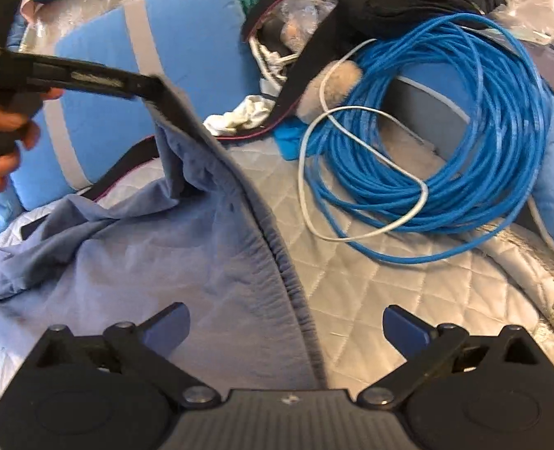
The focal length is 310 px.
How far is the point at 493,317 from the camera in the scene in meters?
0.212

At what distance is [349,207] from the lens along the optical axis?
33.1 cm

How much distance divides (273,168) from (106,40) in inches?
16.23

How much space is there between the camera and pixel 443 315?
0.224 metres

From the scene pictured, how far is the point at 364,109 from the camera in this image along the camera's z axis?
39.3cm

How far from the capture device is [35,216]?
0.486m

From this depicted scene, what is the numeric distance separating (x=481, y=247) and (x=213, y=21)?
0.544 meters

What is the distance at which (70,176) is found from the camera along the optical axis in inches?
19.66

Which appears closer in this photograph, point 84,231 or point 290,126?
point 84,231

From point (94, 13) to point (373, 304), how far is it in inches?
30.00

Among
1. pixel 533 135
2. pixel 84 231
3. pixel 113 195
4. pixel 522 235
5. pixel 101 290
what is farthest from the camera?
pixel 113 195

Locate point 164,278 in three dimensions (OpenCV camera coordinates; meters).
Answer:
(-0.112, 0.053, 0.287)

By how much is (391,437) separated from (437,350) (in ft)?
0.121

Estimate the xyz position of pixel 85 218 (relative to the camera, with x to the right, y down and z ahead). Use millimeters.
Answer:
(-266, -11, 364)

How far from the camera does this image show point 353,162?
379mm

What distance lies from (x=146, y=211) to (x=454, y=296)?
352 mm

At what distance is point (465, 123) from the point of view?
0.965 feet

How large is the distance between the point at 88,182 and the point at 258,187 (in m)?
0.371

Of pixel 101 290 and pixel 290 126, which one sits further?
pixel 290 126

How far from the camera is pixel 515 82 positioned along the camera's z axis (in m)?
0.222

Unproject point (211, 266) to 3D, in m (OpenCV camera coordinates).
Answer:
(-0.064, 0.040, 0.289)

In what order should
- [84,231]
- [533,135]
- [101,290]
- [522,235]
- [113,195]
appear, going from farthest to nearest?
[113,195] → [84,231] → [101,290] → [522,235] → [533,135]
